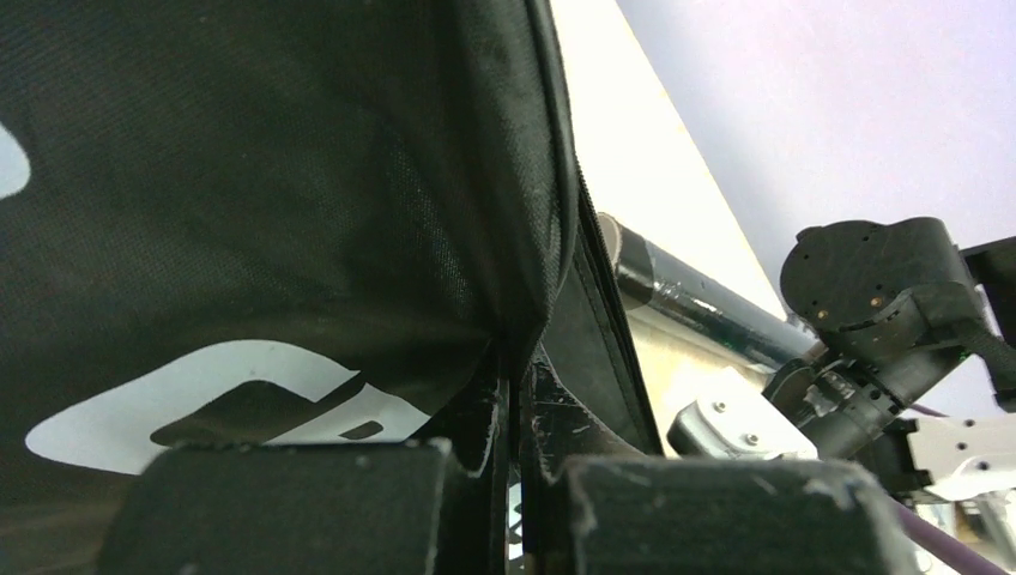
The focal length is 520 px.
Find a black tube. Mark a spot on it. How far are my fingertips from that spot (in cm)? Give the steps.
Where the fingertips would meet: pixel (516, 355), depth ≈ 14.9 cm
Black tube: pixel (675, 298), depth ≈ 44.8 cm
Forward = object depth − fingertip depth = 44.8 − 14.9 = 29.9 cm
Right of the fingertips ≈ 13.7 cm
Down from the fingertips ≈ -0.9 cm
Distance = √(forward² + right² + down²) = √(29.9² + 13.7² + (-0.9)²) = 32.9 cm
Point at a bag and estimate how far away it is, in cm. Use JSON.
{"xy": [301, 232], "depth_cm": 11.8}
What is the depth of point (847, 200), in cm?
70.5
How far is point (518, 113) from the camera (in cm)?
9.0
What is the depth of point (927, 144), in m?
0.630
